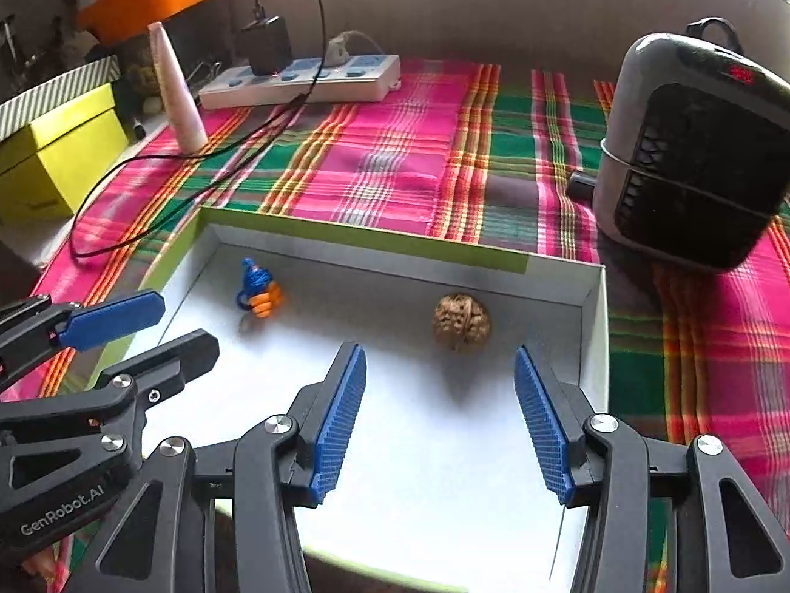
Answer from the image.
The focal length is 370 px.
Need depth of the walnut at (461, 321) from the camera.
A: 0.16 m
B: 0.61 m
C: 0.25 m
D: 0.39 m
A

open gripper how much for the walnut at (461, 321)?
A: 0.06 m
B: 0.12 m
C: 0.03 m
C

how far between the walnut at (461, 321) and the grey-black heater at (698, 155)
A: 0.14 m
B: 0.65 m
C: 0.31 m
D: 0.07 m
A

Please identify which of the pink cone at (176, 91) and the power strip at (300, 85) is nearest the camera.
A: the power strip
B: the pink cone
B

